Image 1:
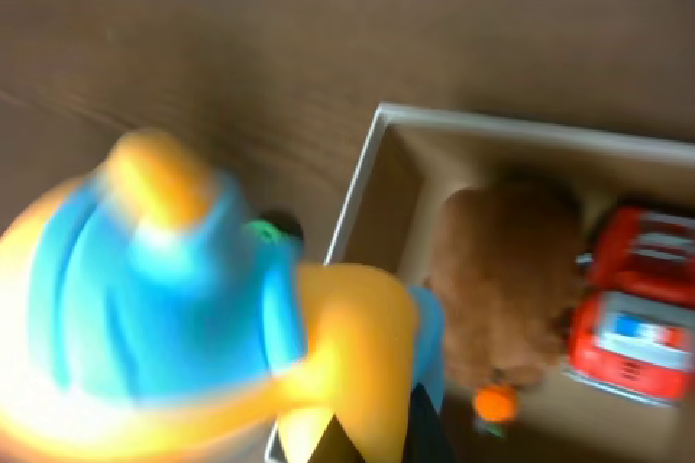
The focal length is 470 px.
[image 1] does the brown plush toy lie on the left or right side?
Right
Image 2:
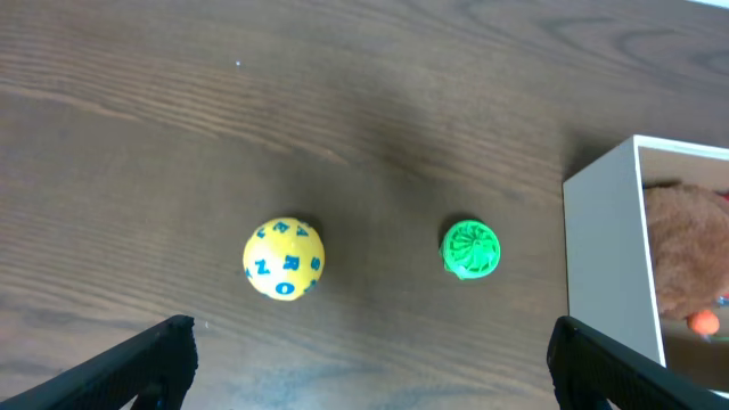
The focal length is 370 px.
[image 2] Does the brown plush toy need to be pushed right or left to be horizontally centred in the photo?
Left
